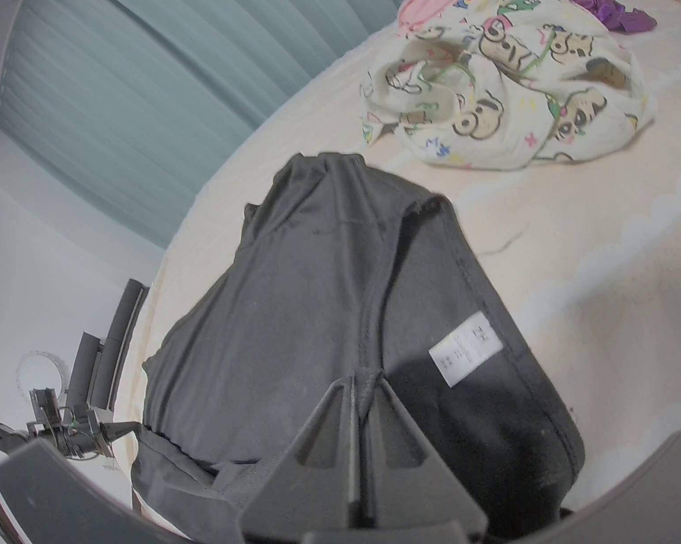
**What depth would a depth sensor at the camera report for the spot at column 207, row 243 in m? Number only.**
0.479

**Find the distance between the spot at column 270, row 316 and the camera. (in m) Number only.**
0.192

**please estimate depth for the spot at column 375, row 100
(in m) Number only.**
0.168

